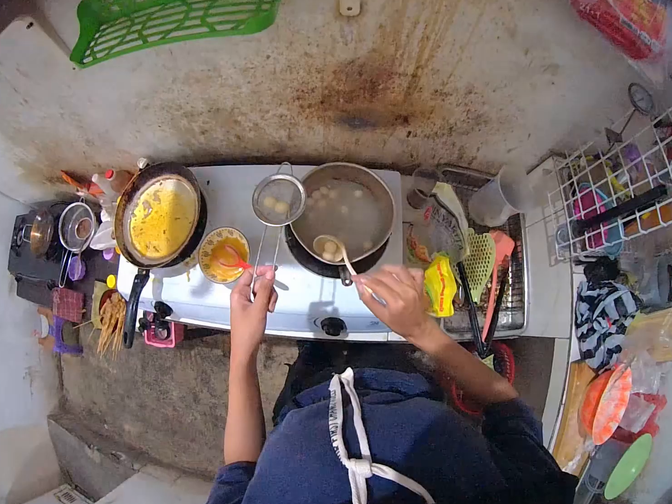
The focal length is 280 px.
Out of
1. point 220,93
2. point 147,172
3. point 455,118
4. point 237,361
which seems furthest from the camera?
point 147,172

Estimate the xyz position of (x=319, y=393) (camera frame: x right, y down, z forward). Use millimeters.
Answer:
(-23, 214, 381)

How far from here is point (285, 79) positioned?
0.418m

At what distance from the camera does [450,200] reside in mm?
470

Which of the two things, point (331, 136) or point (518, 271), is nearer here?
point (331, 136)

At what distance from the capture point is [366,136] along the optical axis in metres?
0.594

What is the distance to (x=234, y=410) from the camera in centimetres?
31.1

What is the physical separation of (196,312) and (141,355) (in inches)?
39.80

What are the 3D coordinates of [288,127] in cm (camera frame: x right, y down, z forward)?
(-10.3, -27.3, 56.0)

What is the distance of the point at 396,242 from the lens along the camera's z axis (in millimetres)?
602

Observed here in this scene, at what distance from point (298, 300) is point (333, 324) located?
3.59 inches

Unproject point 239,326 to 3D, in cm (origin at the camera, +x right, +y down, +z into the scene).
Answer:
(-11.8, 9.3, 32.2)

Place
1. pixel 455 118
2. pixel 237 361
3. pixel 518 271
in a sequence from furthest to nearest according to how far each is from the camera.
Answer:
pixel 518 271 > pixel 455 118 > pixel 237 361

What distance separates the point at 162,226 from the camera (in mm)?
566

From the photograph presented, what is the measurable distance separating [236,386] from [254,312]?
106 mm

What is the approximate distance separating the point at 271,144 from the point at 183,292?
41.3 cm

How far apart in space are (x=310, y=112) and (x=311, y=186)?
6.26 inches

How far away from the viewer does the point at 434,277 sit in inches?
20.74

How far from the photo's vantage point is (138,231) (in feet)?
1.821

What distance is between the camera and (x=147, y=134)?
21.48 inches

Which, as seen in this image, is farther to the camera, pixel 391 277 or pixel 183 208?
pixel 183 208

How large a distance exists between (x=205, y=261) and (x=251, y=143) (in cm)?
31.4
